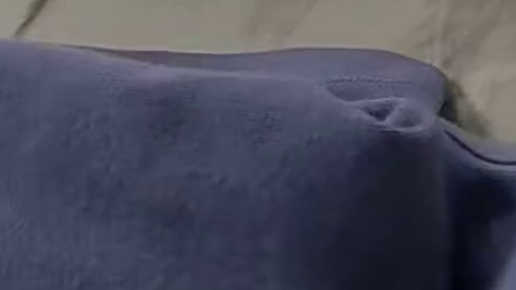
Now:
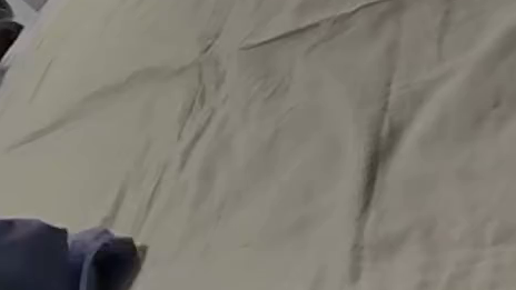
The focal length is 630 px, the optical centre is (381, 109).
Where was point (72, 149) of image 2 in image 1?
out of view
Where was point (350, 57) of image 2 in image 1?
out of view
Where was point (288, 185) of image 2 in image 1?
out of view
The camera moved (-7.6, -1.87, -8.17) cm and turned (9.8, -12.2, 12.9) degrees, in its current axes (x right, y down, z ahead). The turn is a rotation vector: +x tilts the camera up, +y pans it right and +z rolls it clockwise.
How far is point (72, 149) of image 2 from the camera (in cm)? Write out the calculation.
Match in image 1: out of view, so can't triangulate
Estimated depth ~ 61.0 cm
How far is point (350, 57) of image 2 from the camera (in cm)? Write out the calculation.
Match in image 1: out of view, so can't triangulate
Estimated depth ~ 40.4 cm
